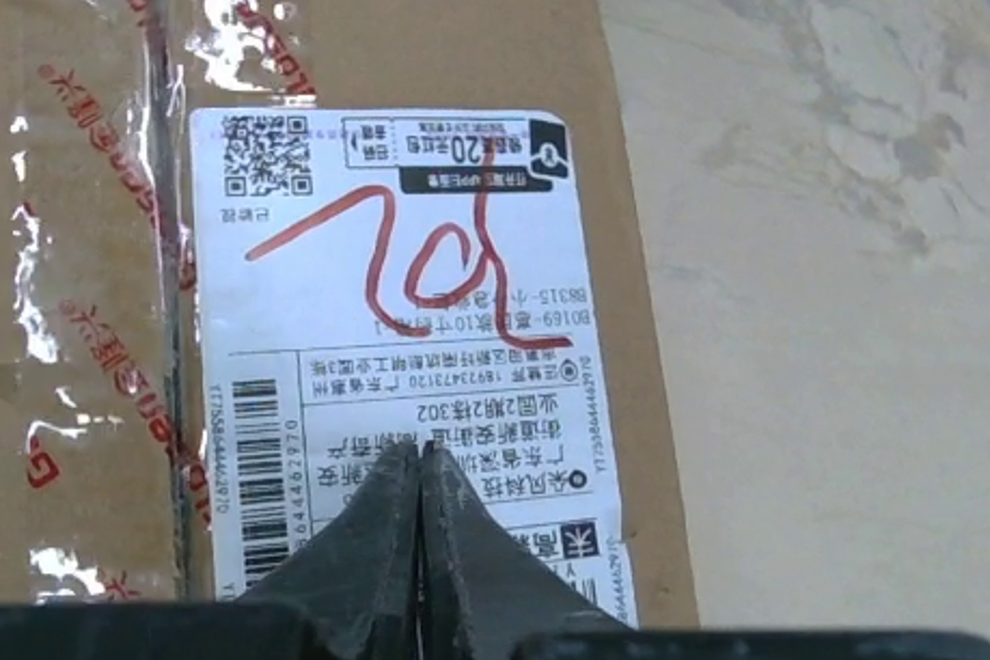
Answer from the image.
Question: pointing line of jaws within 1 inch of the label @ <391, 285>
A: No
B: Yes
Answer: B

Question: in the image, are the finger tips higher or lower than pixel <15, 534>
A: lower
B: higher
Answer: B

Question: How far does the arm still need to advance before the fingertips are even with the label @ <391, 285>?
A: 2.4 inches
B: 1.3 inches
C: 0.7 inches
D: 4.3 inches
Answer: B

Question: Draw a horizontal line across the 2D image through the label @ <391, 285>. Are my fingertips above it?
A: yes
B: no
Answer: B

